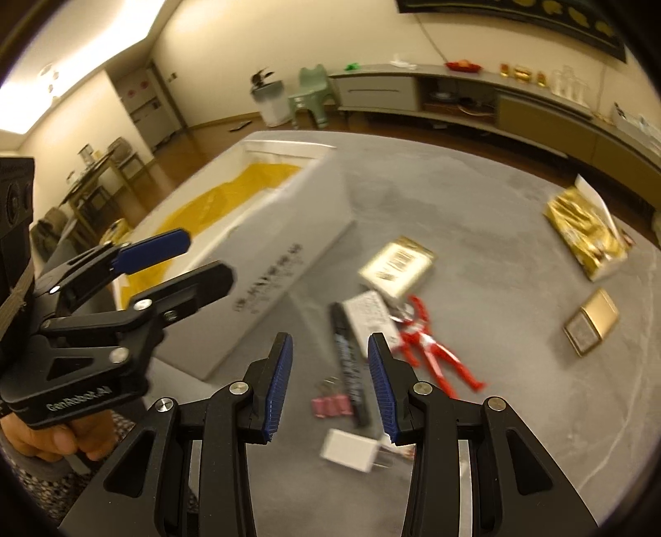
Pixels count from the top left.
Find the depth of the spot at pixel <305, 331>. 11.0 inches
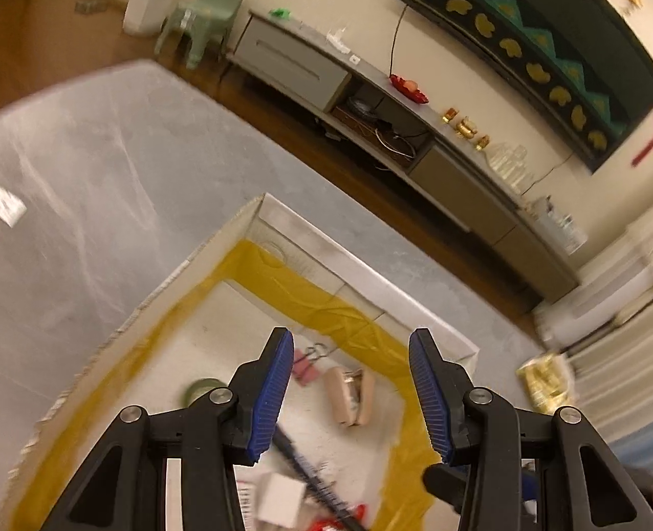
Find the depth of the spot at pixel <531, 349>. 21.2 inches
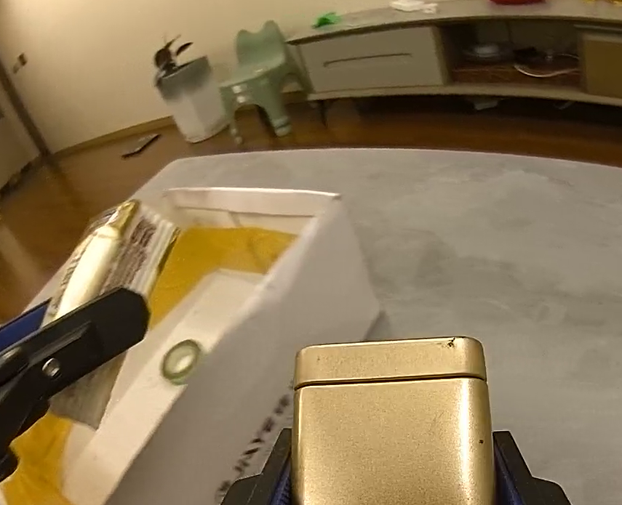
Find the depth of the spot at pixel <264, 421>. 10.7 inches
